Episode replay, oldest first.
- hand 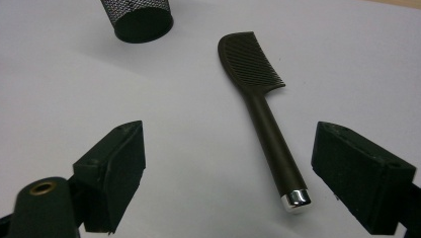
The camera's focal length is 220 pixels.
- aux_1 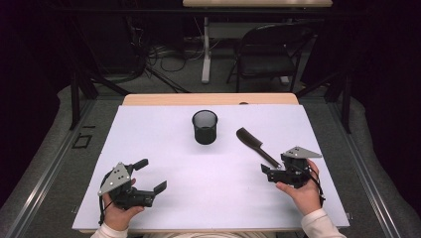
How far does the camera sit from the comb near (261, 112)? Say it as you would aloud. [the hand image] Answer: one hundred eighty-eight millimetres
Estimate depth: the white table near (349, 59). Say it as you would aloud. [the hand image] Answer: two hundred forty-two millimetres
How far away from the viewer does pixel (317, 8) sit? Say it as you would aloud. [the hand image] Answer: three hundred seven millimetres
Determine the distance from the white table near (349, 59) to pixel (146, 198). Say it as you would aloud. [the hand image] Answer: two hundred fifty millimetres
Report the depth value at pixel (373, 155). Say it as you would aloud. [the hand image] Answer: sixty-seven millimetres
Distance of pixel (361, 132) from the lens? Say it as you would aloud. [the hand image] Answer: one hundred eighty-six millimetres
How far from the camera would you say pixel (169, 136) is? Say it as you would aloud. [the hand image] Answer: one hundred ninety-seven millimetres
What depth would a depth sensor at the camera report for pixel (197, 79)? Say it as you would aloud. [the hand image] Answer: two hundred thirty-eight millimetres
